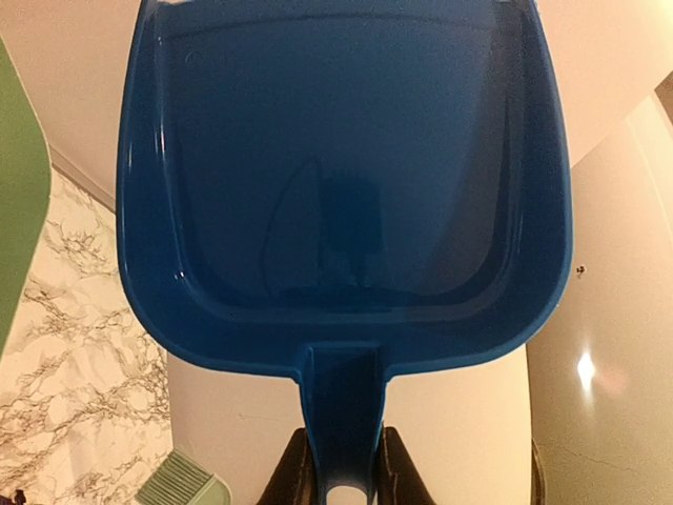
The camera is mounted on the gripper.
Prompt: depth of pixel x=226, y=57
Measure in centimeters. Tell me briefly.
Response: Close to 9.3cm.

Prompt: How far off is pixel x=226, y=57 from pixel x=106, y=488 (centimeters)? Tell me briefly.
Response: Best guess: 68.7cm.

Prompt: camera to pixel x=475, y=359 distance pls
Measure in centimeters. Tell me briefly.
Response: About 7.6cm.

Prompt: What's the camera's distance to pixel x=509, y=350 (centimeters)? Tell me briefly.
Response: Close to 7.7cm.

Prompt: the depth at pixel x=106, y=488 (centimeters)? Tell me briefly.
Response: 43.5cm.

